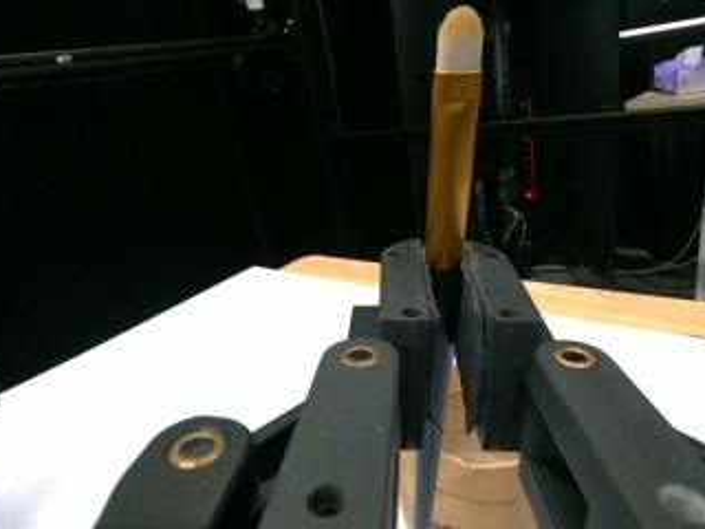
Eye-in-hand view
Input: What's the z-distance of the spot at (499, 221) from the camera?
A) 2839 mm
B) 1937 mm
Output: B)
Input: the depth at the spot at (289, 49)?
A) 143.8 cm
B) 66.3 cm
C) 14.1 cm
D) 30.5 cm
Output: A)
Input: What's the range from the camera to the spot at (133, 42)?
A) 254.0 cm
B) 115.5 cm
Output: B)
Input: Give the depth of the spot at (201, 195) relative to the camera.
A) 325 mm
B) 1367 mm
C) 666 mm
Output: B)
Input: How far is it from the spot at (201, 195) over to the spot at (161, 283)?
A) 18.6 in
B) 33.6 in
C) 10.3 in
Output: C)
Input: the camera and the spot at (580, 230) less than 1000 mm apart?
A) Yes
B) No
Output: B)
